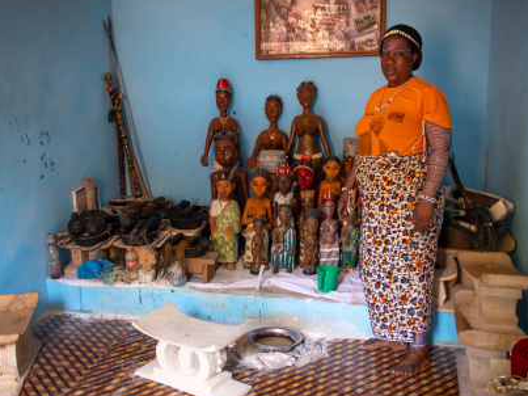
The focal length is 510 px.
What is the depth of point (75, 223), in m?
4.49
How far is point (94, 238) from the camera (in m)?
4.53
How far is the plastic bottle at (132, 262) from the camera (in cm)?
441.4
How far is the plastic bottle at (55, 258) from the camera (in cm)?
451.6
